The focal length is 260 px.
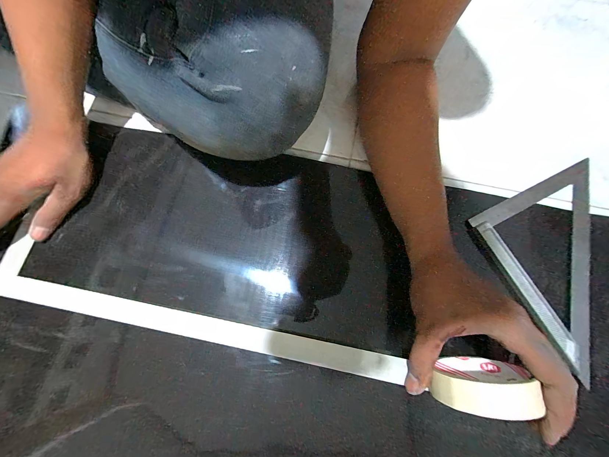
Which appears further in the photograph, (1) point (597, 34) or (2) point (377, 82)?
(1) point (597, 34)

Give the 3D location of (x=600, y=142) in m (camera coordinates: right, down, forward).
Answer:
(0.418, -0.121, 0.365)

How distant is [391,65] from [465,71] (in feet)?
0.611

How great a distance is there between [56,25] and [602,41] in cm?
78.0

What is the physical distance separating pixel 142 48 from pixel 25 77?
0.153 m

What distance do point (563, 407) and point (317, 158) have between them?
1.081ft

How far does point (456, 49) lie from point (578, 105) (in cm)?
22.1

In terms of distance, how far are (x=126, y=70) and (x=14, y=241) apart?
0.824 feet

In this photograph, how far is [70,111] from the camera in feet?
0.957

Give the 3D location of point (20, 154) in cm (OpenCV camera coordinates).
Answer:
(-31.9, -8.3, 29.0)

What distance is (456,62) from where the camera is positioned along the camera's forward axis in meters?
0.406

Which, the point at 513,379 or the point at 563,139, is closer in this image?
the point at 513,379

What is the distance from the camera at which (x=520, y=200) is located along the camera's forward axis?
329 mm

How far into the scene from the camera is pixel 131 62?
0.251m

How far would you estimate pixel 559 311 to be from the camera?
0.992 ft

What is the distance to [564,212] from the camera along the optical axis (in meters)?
0.334

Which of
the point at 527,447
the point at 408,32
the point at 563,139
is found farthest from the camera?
the point at 563,139

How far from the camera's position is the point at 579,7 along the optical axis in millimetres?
443

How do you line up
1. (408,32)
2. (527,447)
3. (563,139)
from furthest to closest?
(563,139) > (408,32) > (527,447)

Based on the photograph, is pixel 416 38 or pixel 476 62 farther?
pixel 476 62

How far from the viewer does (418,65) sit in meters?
0.291

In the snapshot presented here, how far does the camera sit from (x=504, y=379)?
260 mm

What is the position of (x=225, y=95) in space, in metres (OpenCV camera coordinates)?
(-0.066, -0.112, 0.217)
